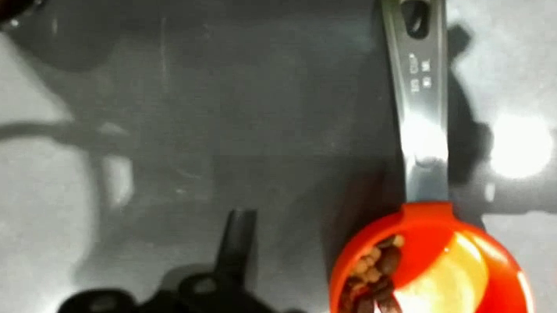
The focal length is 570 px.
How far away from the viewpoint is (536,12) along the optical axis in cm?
18.6

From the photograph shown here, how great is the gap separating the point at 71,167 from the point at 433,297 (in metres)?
0.136

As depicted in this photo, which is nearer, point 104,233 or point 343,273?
point 343,273

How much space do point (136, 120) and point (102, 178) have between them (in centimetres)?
2.5

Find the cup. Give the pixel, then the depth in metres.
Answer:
[425,227], 0.187 metres

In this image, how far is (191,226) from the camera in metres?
0.210

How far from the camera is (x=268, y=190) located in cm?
20.6

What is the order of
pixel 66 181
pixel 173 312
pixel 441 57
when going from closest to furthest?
pixel 173 312, pixel 441 57, pixel 66 181

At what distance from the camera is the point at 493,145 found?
0.654ft

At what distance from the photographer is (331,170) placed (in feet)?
0.666

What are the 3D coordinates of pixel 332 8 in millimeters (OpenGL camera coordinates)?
(18, 48, -187)

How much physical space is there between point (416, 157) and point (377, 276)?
44mm

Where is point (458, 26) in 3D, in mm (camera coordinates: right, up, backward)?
(60, 43, -188)

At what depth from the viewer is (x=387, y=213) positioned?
20.7cm

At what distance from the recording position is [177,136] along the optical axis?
20.0cm

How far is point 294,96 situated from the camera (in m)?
0.196

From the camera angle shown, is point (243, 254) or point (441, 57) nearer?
point (243, 254)

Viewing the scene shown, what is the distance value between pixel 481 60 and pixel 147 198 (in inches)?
4.95
